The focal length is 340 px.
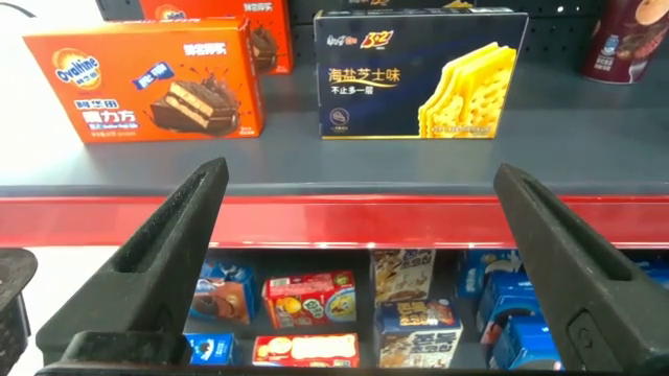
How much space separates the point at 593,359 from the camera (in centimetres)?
7.6

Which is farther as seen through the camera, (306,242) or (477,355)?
(477,355)

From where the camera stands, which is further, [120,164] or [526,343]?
[526,343]

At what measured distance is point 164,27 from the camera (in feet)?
0.872

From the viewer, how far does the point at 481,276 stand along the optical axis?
603 millimetres

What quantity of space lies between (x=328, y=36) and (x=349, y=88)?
44mm

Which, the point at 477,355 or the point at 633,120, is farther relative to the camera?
the point at 477,355

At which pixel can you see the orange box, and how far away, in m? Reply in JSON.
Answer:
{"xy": [146, 86], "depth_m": 0.288}

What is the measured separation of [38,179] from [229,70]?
176 mm

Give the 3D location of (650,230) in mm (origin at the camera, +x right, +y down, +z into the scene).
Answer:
(238, 29, 256)

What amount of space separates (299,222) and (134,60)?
18.9 centimetres

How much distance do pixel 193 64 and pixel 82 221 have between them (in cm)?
15.3

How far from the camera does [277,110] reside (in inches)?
14.27

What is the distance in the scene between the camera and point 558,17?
44.9 centimetres

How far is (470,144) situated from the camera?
0.990 ft

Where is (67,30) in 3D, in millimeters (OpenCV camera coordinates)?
(-210, -127, 265)

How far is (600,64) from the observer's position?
405mm

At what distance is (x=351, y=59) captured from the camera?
271 millimetres
